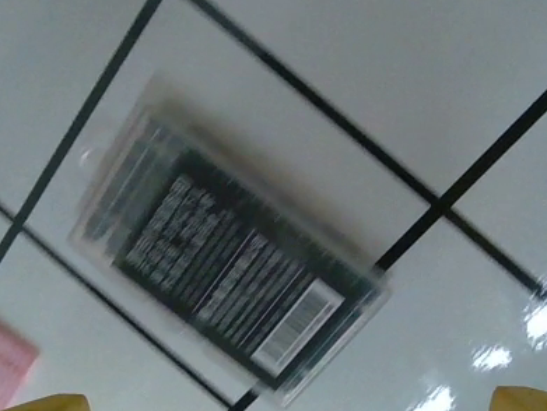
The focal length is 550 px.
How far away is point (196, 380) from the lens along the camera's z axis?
0.191 metres

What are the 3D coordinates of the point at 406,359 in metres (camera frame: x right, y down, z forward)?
(0.041, 0.048, 0.170)

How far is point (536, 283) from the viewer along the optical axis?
0.506ft

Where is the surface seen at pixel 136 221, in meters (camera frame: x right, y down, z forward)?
(-0.043, 0.005, 0.172)

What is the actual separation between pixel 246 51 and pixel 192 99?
0.072ft

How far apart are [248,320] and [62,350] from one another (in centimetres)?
7.9

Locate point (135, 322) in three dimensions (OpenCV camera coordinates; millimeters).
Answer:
(-48, 41, 191)

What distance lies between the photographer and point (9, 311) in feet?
0.668

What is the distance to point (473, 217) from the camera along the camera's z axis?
0.504 feet

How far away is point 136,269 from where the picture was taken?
0.177 meters

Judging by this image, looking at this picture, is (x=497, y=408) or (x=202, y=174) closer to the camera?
(x=497, y=408)

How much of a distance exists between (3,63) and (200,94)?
0.222 feet

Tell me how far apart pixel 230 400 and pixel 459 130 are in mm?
117

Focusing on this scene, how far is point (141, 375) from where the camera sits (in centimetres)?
19.7

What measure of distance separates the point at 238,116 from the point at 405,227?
58mm

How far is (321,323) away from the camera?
6.50 inches

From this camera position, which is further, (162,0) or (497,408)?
(162,0)

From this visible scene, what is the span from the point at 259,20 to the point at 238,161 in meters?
0.040

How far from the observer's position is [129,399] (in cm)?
20.1

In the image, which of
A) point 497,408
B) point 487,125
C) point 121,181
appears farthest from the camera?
point 121,181

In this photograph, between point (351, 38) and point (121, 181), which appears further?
point (121, 181)

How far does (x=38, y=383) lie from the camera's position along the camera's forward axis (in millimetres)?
210

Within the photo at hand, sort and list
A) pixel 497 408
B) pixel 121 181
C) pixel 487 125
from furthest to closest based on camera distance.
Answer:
pixel 121 181 > pixel 487 125 > pixel 497 408
